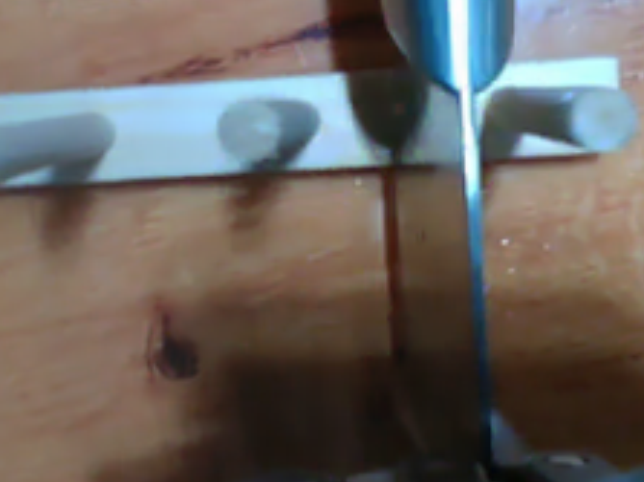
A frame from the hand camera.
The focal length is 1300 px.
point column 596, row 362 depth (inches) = 11
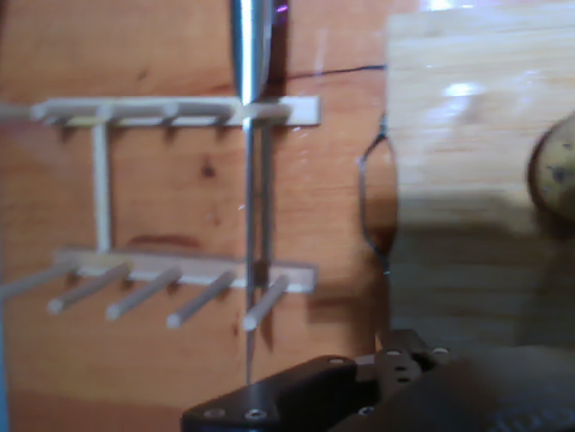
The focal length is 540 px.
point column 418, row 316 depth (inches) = 15
